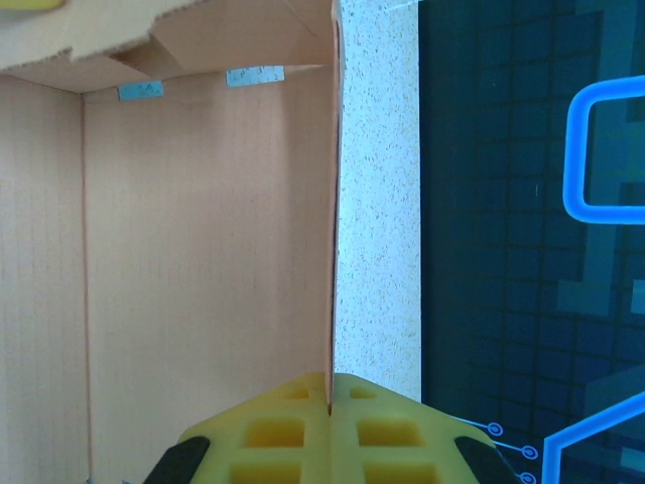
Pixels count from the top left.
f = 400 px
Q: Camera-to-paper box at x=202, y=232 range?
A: Depth: 146mm.
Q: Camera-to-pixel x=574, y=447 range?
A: Depth: 436mm.
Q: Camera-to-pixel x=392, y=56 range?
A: Depth: 366mm.
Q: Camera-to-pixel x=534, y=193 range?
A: Depth: 410mm.
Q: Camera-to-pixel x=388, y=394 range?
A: Depth: 78mm.
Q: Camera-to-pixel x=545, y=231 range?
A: Depth: 412mm.
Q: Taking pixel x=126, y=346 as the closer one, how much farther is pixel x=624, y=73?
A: About 196mm further away.
